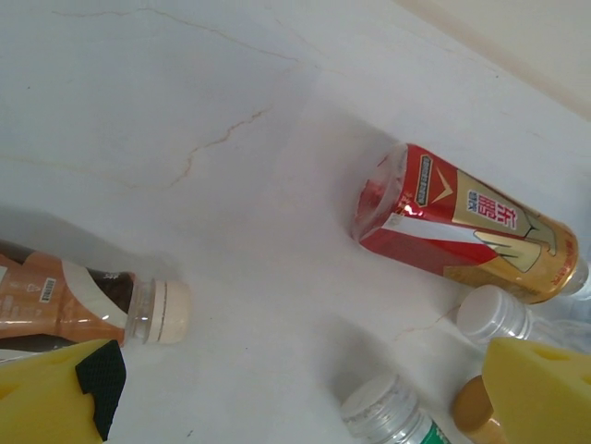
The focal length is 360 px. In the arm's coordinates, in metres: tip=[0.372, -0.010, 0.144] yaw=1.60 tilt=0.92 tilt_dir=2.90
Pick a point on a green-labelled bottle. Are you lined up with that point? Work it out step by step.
Green-labelled bottle: at (383, 412)
Going straight down, the gripper lands at: (227, 374)
Offset right in the picture ≈ 0.072 m
Offset up in the picture ≈ -0.019 m
Picture right, in the arm's axes = (cos(yaw), sin(yaw)) = (cos(1.60), sin(1.60)) = (-0.029, 1.000)
Picture up, in the arm's axes = (-sin(yaw), cos(yaw)) = (-1.000, -0.029)
Move = offset right * picture right + offset up * picture up = 0.072 * (-0.029, 1.000) + (-0.019) * (-1.000, -0.029) = (0.017, 0.073) m
Goal = tip + move = (0.372, -0.010) + (0.017, 0.073) = (0.389, 0.063) m
Length of the move = sqrt(0.017^2 + 0.073^2) = 0.075 m
Lined up (within 0.02 m)? 0.075 >= 0.02, so no
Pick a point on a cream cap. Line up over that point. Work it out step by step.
Cream cap: at (174, 313)
Going straight down, the gripper lands at: (227, 374)
Offset right in the picture ≈ -0.033 m
Offset up in the picture ≈ 0.026 m
Picture right, in the arm's axes = (cos(yaw), sin(yaw)) = (cos(1.60), sin(1.60)) = (-0.029, 1.000)
Picture up, in the arm's axes = (-sin(yaw), cos(yaw)) = (-1.000, -0.029)
Move = offset right * picture right + offset up * picture up = -0.033 * (-0.029, 1.000) + 0.026 * (-1.000, -0.029) = (-0.025, -0.034) m
Goal = tip + move = (0.372, -0.010) + (-0.025, -0.034) = (0.347, -0.044) m
Length of the move = sqrt((-0.025)^2 + (-0.034)^2) = 0.042 m
Lined up before moving (within 0.02 m)? 0.042 >= 0.02, so no
